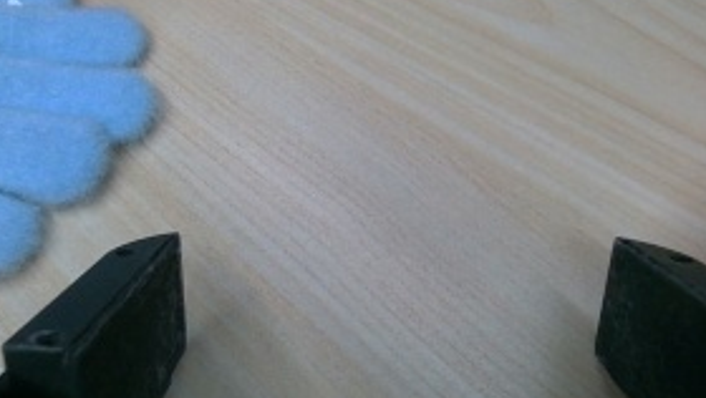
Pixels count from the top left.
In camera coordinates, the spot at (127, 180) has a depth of 12 centimetres.
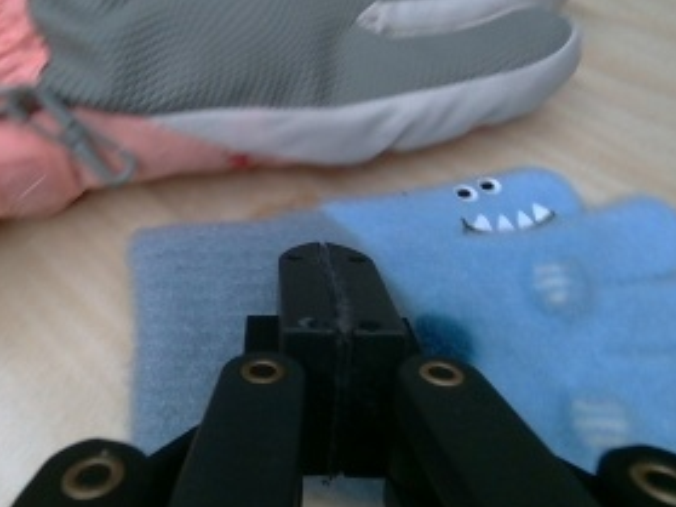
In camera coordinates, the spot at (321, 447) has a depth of 8 centimetres.
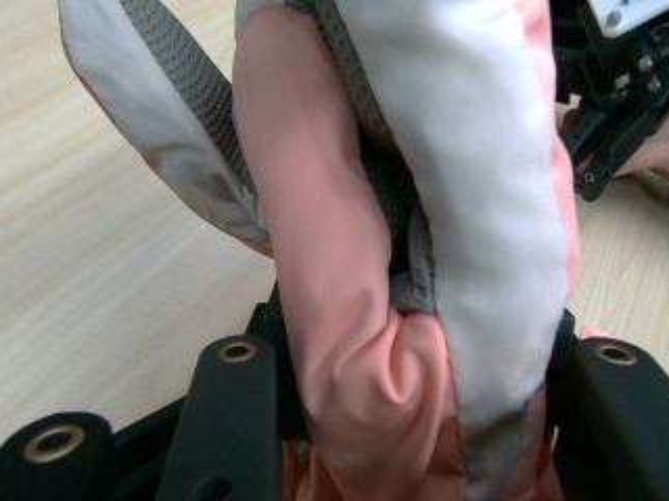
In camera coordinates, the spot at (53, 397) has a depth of 19 centimetres.
